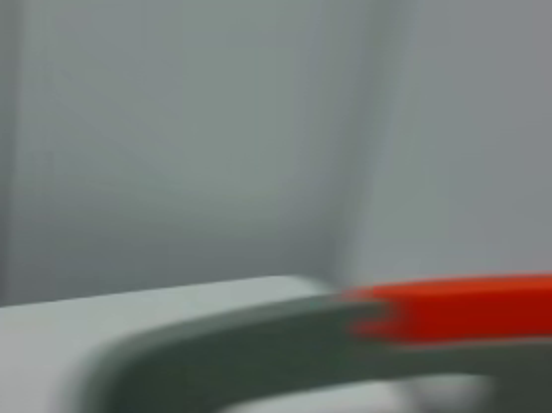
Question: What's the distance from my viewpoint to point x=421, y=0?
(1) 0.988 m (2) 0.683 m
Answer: (2) 0.683 m

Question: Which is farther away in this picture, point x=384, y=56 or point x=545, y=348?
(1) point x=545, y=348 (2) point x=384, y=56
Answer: (2) point x=384, y=56

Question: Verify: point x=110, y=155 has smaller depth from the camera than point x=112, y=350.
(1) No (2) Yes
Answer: (1) No

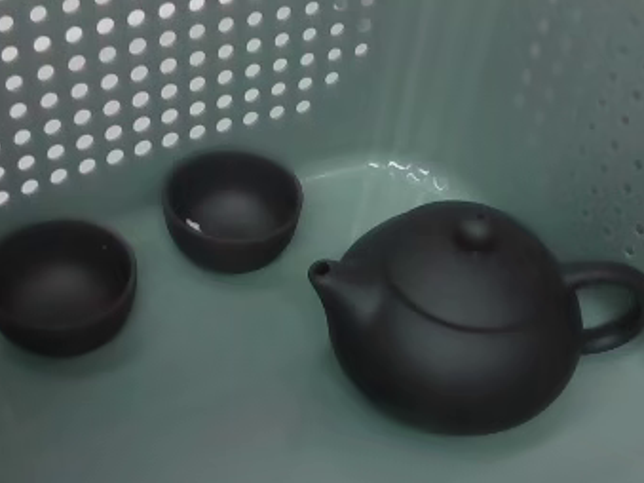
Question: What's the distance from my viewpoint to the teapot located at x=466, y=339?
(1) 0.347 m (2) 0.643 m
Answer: (1) 0.347 m

